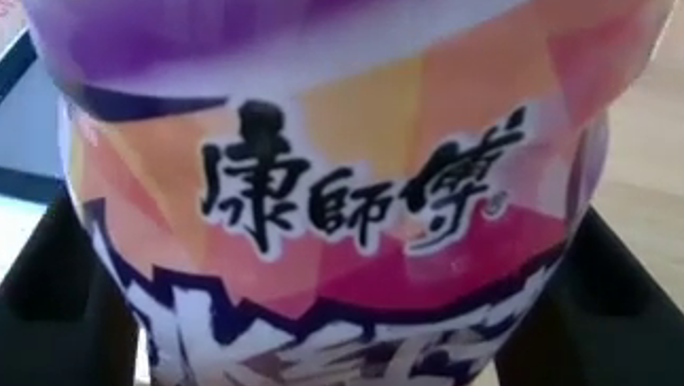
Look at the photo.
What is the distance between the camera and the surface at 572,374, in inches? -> 3.3
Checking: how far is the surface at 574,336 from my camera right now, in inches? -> 3.3
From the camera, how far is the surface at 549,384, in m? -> 0.090
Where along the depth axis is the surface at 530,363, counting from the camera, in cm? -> 9.6
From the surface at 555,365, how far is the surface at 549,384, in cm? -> 0.3
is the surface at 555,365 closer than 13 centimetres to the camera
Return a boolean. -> True
